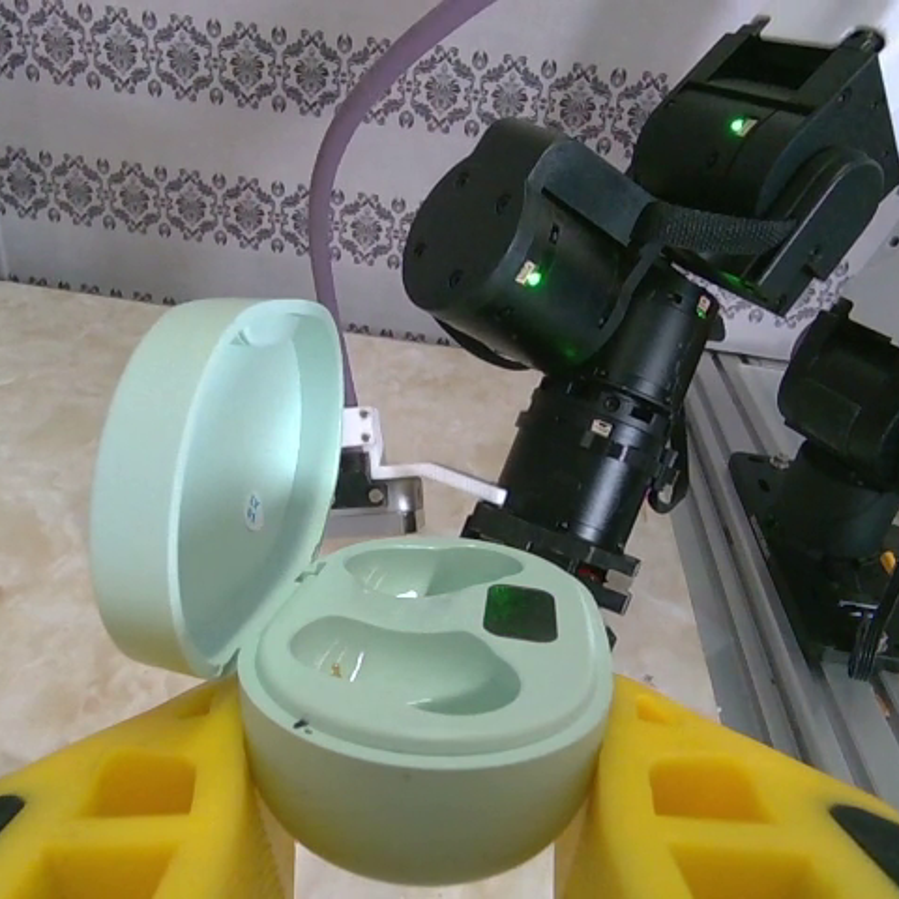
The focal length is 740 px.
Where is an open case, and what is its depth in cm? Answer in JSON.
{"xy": [429, 684], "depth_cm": 8.0}
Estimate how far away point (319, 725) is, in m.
0.067
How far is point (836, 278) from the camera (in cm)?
67.3
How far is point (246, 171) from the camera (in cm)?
70.7
